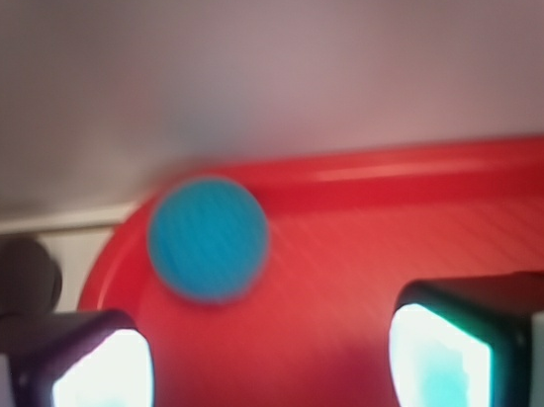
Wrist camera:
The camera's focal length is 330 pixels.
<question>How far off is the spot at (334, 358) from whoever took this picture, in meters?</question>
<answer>approximately 0.142 m</answer>
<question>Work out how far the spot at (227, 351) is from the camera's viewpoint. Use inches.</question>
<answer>approximately 5.9 in</answer>
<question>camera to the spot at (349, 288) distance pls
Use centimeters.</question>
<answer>approximately 15.4 cm</answer>
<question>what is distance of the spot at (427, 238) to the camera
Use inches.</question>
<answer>approximately 6.3 in</answer>
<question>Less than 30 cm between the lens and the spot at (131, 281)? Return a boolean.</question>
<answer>true</answer>
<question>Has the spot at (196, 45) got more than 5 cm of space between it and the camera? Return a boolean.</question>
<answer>true</answer>
